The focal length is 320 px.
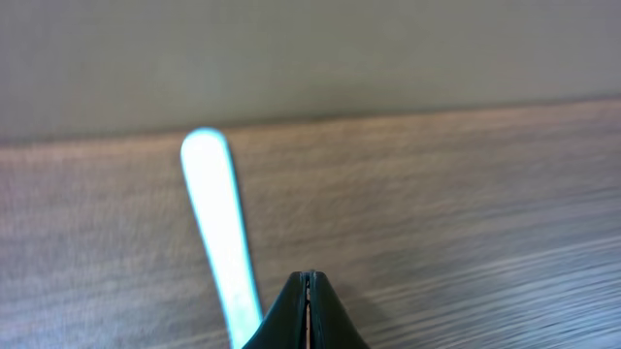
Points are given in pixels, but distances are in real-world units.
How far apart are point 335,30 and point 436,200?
101 mm

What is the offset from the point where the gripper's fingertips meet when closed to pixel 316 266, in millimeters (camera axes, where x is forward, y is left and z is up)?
(47, -4, -7)

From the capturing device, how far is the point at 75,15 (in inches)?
4.54

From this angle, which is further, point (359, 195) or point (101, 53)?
point (359, 195)

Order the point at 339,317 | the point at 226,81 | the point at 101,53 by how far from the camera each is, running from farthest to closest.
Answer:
the point at 226,81, the point at 101,53, the point at 339,317

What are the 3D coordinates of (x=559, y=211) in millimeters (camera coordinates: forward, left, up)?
(174, -139, -20)

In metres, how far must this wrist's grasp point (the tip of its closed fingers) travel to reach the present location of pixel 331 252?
0.05

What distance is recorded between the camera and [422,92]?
0.627 ft

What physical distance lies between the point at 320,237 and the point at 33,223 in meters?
0.13

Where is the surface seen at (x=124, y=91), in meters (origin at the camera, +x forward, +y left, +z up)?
(0.147, 0.088, 0.039)

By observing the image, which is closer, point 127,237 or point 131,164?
point 127,237

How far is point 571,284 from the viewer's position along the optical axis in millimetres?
150

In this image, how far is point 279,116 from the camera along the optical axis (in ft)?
0.60

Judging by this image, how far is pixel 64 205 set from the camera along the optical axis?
145 millimetres

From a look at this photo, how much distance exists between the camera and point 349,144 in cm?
18.6

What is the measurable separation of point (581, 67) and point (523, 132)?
5.4cm

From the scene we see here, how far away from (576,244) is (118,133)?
24.8 centimetres

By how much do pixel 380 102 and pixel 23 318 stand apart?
194 mm

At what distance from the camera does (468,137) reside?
7.87 inches

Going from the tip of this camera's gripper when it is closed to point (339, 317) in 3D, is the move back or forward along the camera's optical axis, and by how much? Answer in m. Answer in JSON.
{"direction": "back", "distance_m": 0.030}

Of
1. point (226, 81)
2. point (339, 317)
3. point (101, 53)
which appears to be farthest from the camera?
point (226, 81)

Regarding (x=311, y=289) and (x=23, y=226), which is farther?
(x=23, y=226)

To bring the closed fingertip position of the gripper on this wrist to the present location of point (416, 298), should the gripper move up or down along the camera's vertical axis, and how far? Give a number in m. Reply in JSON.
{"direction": "down", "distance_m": 0.021}

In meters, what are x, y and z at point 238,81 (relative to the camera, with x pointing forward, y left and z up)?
(0.157, 0.036, 0.047)

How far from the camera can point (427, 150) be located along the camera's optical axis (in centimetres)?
18.9

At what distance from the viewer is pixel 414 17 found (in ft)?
0.48

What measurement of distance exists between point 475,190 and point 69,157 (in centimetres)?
21.8
